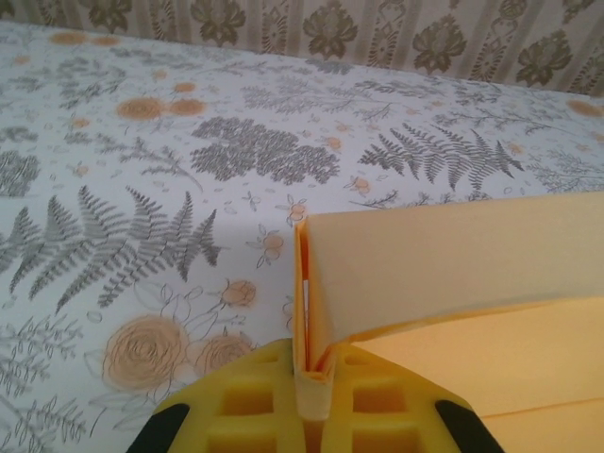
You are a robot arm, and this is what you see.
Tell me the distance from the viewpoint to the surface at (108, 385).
It's 17.4 cm away.
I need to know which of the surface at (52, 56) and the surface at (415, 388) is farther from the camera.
The more distant is the surface at (52, 56).
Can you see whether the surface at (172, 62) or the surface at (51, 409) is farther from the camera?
The surface at (172, 62), by depth.
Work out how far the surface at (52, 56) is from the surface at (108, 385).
I'd say 37.6 cm.
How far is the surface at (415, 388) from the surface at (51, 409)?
Around 17.5 cm, point to point.
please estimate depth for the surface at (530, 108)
About 42.7 cm from the camera.
